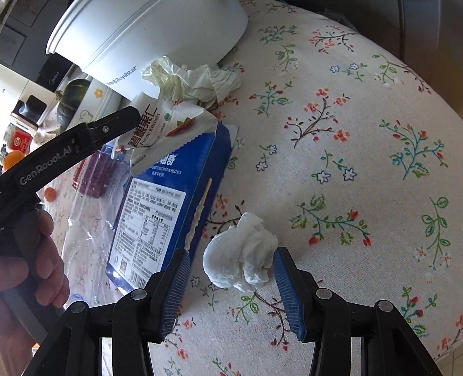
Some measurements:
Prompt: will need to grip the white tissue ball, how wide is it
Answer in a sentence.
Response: The estimated width of the white tissue ball is 50 millimetres.

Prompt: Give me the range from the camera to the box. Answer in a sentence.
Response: In this image, the depth of the box is roughly 158 millimetres.

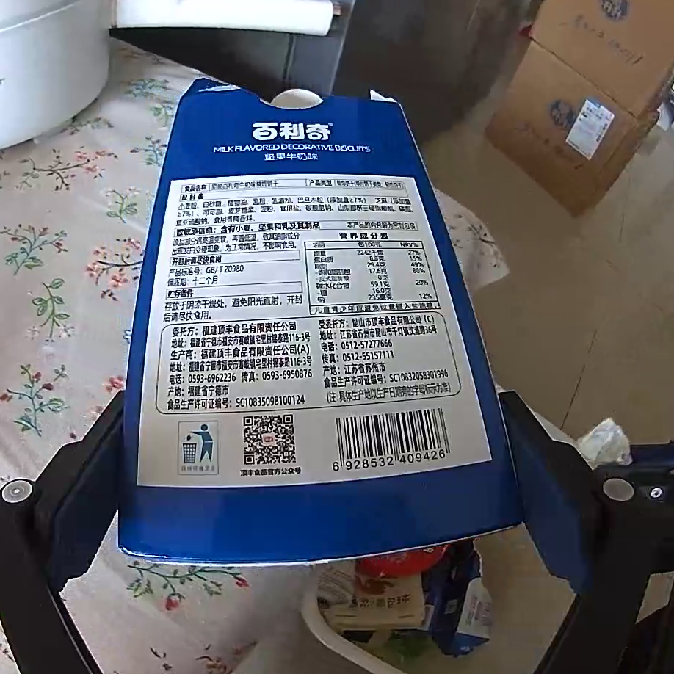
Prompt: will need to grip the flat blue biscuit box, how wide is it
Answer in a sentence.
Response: The estimated width of the flat blue biscuit box is 90 millimetres.

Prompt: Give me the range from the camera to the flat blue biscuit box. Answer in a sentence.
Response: In this image, the depth of the flat blue biscuit box is roughly 114 millimetres.

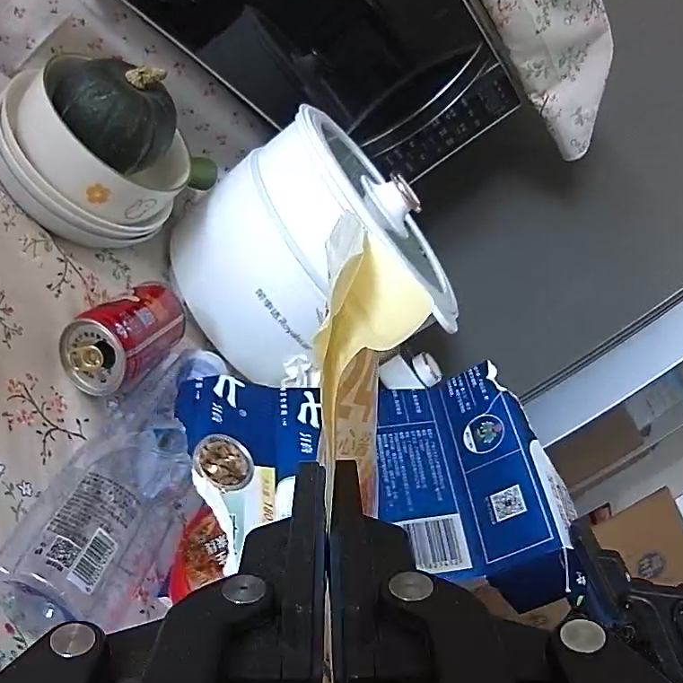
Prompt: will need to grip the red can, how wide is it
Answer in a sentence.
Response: The estimated width of the red can is 50 millimetres.

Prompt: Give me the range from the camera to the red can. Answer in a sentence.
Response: In this image, the depth of the red can is roughly 299 millimetres.

